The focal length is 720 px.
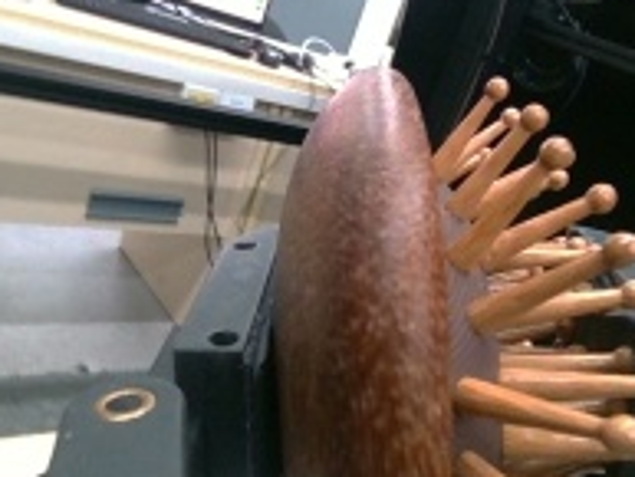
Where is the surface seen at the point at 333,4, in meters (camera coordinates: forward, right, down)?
(5.110, 0.126, -1.669)

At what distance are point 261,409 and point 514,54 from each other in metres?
1.481

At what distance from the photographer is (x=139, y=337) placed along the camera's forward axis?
181.0cm

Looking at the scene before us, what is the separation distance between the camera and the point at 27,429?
1.427 meters

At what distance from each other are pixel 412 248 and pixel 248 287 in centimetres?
2.9

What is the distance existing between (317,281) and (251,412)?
18 millimetres

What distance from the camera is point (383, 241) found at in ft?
0.239

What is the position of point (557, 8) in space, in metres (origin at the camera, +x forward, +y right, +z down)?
(1.395, 0.479, -0.458)

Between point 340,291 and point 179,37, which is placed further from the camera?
point 179,37

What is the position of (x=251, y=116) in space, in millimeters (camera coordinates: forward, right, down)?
(1215, -108, -205)

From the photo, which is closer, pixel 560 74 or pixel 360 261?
pixel 360 261

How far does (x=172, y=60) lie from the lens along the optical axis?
1.417m

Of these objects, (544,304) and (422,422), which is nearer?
(422,422)

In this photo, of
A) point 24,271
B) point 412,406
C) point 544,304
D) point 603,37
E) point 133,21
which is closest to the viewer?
point 412,406

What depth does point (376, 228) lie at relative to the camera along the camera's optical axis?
74 mm

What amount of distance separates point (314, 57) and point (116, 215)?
63.3 cm

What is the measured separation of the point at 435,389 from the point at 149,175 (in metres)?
1.518

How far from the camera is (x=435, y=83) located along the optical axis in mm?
1445

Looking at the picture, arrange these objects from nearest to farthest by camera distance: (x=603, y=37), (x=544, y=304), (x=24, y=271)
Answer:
(x=544, y=304), (x=603, y=37), (x=24, y=271)

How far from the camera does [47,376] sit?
61.25 inches

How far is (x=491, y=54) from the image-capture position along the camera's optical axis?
1.402 metres

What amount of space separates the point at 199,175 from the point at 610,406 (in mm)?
1537

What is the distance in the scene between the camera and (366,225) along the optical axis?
0.243 ft
